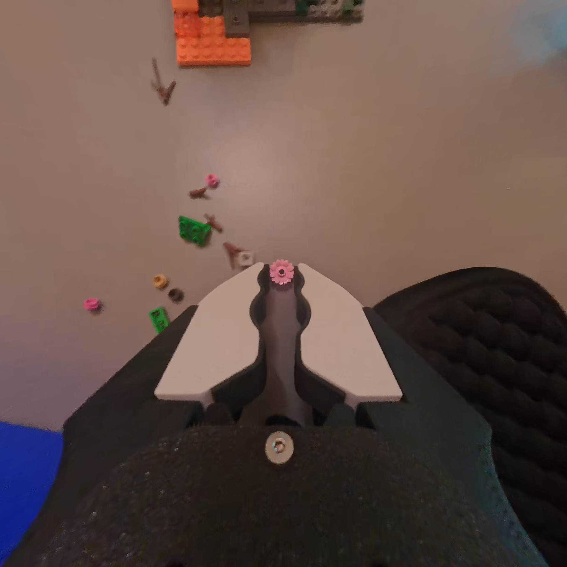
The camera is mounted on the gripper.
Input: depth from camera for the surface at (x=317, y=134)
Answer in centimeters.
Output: Its depth is about 16.0 centimeters.
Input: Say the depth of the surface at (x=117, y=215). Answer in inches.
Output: Somewhere near 5.9 inches.
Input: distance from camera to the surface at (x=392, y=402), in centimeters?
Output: It's 6.2 centimeters away.
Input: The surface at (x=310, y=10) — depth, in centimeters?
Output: Roughly 16.3 centimeters.
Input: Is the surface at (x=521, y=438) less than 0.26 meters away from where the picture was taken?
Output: Yes.
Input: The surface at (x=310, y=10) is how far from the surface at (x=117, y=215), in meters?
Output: roughly 0.190 meters
